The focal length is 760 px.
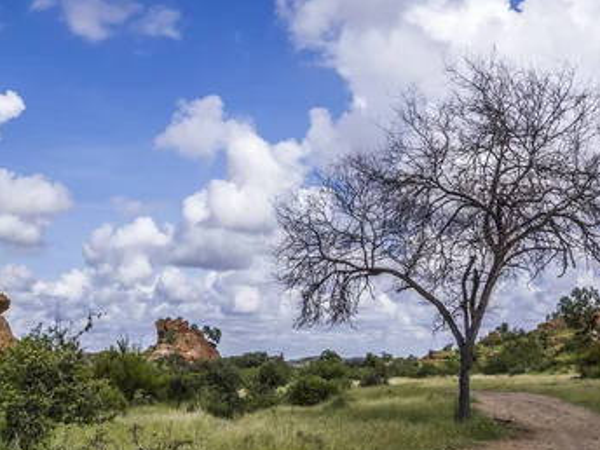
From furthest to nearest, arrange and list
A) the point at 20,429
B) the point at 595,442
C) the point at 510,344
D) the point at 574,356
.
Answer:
the point at 510,344 > the point at 574,356 > the point at 595,442 > the point at 20,429

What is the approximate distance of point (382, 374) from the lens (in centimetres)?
4664

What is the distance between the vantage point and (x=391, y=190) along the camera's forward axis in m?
21.8

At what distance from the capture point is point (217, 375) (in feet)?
102

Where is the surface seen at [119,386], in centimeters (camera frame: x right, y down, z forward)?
(-691, 617, 2915)

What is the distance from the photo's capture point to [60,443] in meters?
8.14

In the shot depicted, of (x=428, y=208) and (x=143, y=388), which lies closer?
(x=428, y=208)

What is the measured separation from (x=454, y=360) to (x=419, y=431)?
50.6 metres

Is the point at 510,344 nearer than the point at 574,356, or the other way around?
the point at 574,356

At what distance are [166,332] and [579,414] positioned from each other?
53.2m

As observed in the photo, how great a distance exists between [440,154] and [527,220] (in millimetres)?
3117

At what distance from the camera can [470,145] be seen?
70.3ft

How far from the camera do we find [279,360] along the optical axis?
4465 cm

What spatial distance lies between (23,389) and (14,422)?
16.8 inches

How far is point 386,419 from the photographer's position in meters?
20.0

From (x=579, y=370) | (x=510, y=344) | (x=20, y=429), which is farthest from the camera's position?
(x=510, y=344)

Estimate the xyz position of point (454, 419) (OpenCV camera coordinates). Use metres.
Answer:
(4.15, 5.23, 20.51)

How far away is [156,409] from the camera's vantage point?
25.4 m

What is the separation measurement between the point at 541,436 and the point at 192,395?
15826 mm

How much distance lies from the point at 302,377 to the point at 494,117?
15.8m

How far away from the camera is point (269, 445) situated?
13.3 m

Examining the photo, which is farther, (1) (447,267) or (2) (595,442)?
(1) (447,267)

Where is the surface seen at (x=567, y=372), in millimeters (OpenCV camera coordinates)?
(18542, 10205, 52797)
